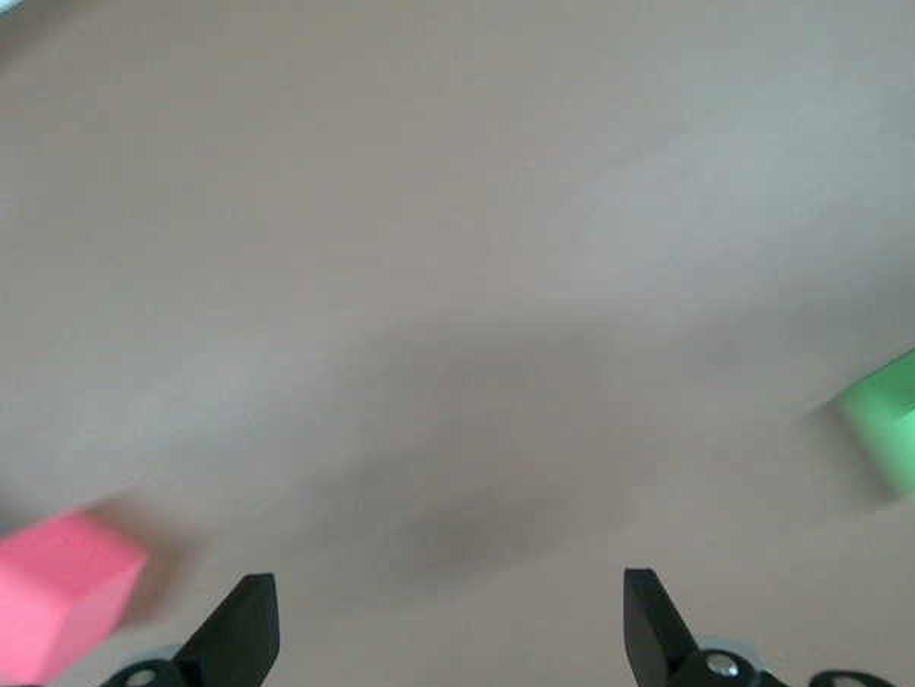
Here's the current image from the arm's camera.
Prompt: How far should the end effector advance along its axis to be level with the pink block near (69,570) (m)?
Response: Along the gripper's pointing direction, the pink block near (69,570) lies ahead of the fingertips by 0.163 meters.

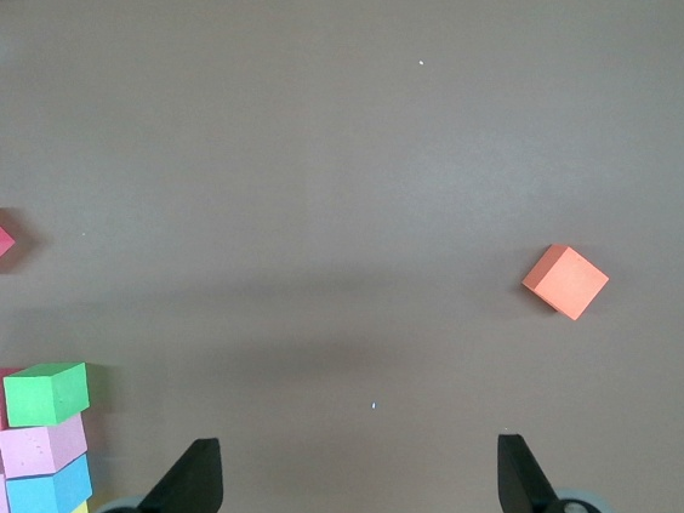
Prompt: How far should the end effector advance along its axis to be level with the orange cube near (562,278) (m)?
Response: Along the gripper's pointing direction, the orange cube near (562,278) lies ahead of the fingertips by 0.365 meters.

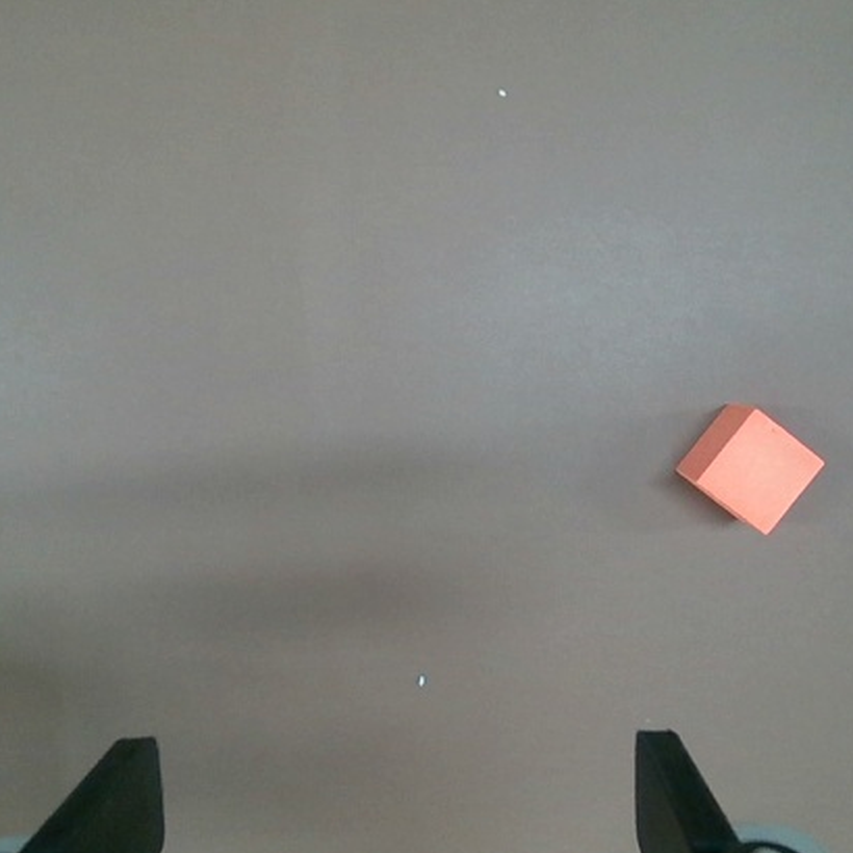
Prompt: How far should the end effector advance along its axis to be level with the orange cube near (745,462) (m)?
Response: Along the gripper's pointing direction, the orange cube near (745,462) lies ahead of the fingertips by 0.365 meters.

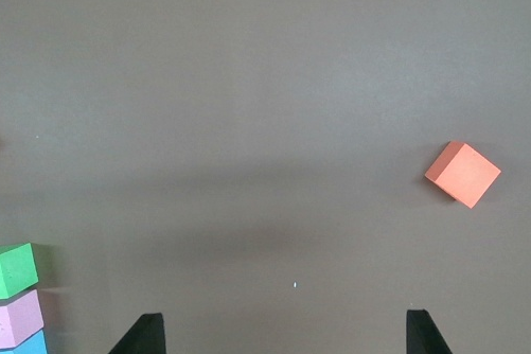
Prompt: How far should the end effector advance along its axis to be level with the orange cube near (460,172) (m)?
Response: Along the gripper's pointing direction, the orange cube near (460,172) lies ahead of the fingertips by 0.360 meters.

